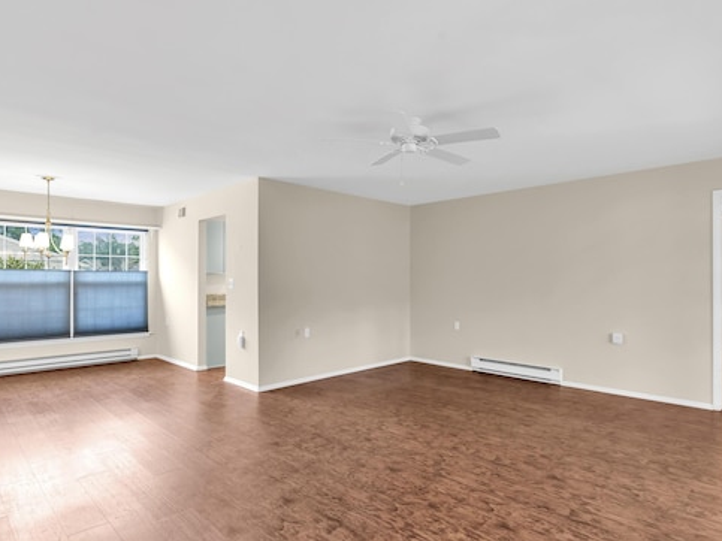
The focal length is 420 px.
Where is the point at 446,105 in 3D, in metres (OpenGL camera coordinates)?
(0.61, 1.17, -3.04)

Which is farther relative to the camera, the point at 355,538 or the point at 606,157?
the point at 606,157

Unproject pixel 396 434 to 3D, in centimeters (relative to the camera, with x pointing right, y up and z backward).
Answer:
(33, -148, -376)

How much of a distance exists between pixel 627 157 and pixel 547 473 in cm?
329

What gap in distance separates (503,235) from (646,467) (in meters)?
3.61

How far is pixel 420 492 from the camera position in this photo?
271 centimetres

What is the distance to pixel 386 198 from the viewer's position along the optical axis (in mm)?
6660

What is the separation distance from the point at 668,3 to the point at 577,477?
284 centimetres

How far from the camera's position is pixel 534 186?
567cm

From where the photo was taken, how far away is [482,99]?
2.94 m

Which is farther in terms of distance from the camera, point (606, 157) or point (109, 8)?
point (606, 157)

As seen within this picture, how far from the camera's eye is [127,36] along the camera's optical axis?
2283 millimetres

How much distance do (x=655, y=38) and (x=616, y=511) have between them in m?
2.67

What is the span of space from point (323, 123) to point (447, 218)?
372 centimetres

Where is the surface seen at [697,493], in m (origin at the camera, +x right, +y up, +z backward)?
(2.20, -1.46, -2.61)

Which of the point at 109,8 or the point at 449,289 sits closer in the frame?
the point at 109,8

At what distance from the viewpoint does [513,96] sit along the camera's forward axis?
2898 millimetres

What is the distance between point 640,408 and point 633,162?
2651mm

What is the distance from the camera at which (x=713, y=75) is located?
2.58m

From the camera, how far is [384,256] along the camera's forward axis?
6881mm

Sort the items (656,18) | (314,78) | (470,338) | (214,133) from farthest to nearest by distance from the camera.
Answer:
1. (470,338)
2. (214,133)
3. (314,78)
4. (656,18)

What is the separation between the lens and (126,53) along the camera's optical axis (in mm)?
2449

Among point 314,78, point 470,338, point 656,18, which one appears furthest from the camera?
point 470,338
